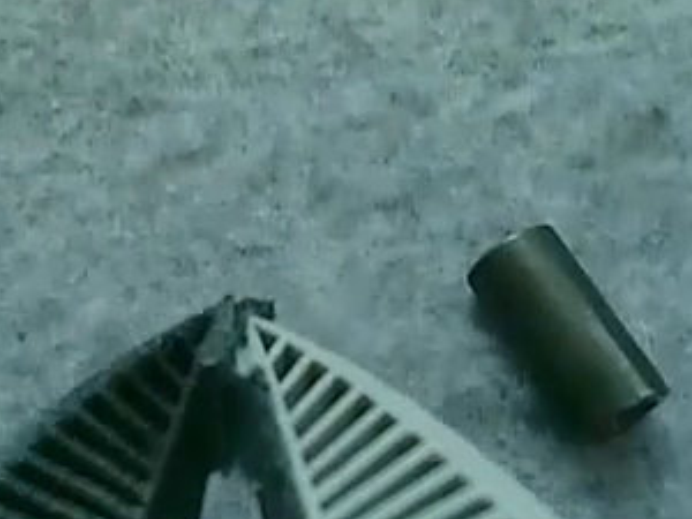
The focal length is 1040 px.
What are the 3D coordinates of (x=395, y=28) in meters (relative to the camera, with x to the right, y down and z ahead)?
(0.010, -0.048, 0.214)

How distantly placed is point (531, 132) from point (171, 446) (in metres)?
0.118

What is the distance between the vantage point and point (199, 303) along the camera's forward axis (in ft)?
0.641

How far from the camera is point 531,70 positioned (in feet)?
0.680

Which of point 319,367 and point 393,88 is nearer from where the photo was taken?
point 319,367

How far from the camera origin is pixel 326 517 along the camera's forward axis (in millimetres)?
95

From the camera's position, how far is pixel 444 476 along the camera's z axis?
0.099 meters

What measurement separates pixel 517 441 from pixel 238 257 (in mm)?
61

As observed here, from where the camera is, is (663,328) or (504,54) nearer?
(663,328)

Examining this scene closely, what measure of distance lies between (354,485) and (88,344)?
108mm

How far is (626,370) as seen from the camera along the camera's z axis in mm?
170

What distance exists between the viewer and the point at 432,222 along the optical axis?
0.647 ft

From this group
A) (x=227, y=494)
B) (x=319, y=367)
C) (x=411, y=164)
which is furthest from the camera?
(x=411, y=164)

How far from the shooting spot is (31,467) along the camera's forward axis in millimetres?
100

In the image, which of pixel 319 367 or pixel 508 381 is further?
pixel 508 381

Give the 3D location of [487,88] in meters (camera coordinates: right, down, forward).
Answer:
(0.028, -0.034, 0.207)

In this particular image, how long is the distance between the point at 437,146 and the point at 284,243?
1.39 inches

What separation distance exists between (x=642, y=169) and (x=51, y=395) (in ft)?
0.384

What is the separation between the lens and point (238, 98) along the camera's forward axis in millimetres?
211

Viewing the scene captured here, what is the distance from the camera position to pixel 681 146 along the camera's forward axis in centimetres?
19.8

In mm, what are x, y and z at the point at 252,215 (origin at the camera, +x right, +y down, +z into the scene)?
(-18, -8, 201)

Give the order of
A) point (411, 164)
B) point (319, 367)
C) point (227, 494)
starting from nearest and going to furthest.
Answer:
point (319, 367) < point (227, 494) < point (411, 164)

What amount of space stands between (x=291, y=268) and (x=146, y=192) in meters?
0.034
